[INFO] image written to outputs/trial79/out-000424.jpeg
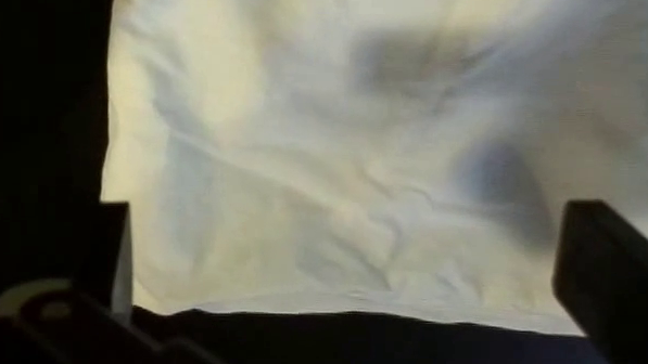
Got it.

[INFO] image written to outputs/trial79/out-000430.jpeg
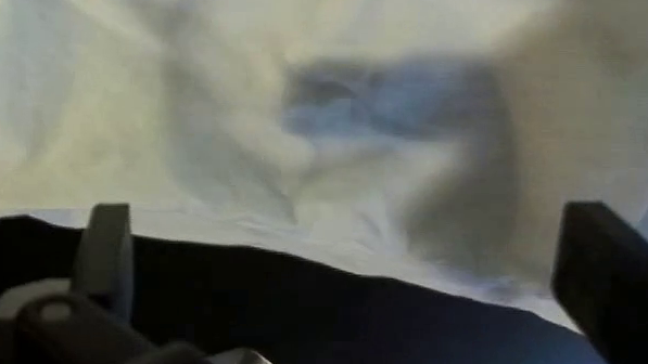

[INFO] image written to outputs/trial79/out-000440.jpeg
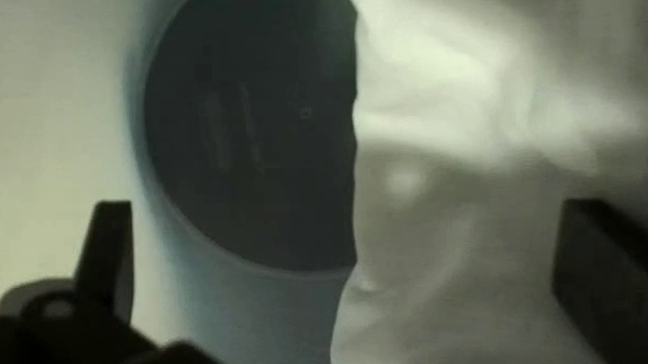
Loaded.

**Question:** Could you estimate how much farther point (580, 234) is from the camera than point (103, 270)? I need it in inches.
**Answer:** 1.4 inches

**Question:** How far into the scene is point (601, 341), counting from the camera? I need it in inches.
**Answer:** 6.1 inches

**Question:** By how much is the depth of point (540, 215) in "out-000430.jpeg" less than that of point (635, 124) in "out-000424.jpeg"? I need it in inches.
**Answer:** 3.5 inches

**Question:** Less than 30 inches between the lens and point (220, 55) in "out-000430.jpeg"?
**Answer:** yes

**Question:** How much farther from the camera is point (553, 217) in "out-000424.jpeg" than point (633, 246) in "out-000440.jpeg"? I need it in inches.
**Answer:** 13.3 inches

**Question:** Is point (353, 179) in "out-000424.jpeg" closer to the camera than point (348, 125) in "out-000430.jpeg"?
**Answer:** no

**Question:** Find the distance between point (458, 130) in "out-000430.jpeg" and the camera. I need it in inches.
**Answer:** 14.1 inches

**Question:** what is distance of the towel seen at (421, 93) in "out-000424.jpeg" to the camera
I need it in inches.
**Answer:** 17.8 inches

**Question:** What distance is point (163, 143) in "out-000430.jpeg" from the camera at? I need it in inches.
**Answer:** 13.4 inches

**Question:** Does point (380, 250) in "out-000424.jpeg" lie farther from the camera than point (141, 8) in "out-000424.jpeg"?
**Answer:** yes

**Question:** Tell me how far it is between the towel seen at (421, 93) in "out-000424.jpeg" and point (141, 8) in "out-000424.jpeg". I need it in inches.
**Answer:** 6.3 inches

